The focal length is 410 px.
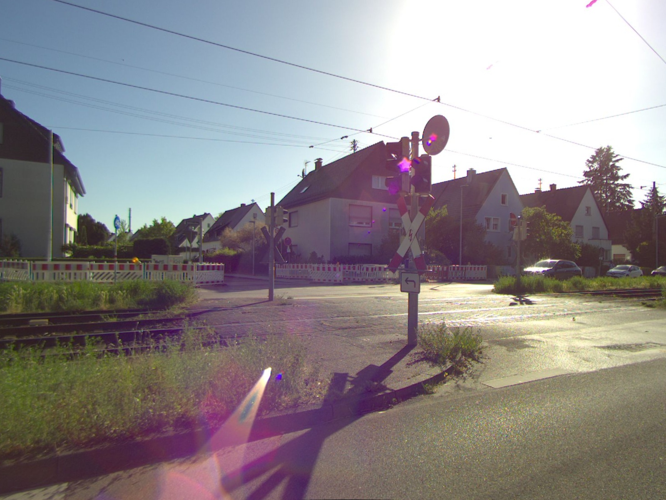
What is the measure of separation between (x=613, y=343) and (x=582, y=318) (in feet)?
9.63

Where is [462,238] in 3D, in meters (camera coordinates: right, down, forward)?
(13.62, -1.11, 42.35)

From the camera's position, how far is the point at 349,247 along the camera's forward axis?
34737 mm

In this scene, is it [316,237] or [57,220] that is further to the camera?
[316,237]

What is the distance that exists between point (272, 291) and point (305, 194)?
2381 cm

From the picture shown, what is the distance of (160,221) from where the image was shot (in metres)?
72.9

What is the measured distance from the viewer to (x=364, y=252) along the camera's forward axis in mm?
32562

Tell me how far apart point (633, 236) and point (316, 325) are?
192 ft

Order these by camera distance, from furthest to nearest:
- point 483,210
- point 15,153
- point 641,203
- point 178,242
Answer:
1. point 178,242
2. point 641,203
3. point 483,210
4. point 15,153

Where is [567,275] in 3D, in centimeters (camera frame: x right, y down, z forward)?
(1297, 133, 2206)

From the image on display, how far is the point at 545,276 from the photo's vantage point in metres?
21.6

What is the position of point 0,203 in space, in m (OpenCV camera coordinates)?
(-18.70, -2.53, 23.96)

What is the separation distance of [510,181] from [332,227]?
2278 cm

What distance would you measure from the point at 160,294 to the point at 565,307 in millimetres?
11463

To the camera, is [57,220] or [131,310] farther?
[57,220]

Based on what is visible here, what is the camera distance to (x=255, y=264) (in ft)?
119

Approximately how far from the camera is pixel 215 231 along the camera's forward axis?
2463 inches

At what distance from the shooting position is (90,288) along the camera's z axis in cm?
1133

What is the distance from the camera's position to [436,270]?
28.8 m

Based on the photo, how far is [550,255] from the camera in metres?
38.8

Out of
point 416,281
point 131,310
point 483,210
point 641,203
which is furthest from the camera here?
point 641,203

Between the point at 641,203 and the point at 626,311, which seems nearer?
the point at 626,311

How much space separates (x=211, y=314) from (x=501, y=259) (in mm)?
37421
